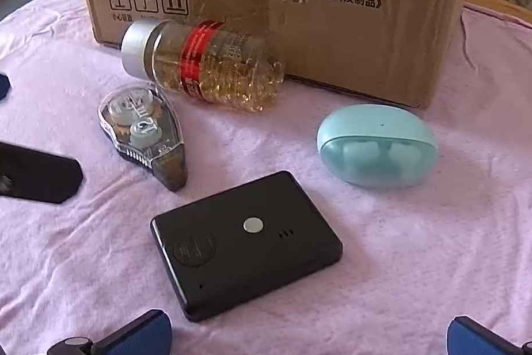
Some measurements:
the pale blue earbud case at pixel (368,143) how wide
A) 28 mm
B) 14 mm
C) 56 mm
C) 56 mm
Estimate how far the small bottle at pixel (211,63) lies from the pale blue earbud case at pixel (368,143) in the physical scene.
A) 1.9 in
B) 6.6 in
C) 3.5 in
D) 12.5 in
C) 3.5 in
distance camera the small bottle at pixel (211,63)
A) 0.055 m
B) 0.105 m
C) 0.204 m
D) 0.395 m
C) 0.204 m
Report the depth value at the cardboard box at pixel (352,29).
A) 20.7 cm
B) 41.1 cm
A) 20.7 cm
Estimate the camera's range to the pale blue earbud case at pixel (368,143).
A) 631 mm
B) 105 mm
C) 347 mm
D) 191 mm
D) 191 mm
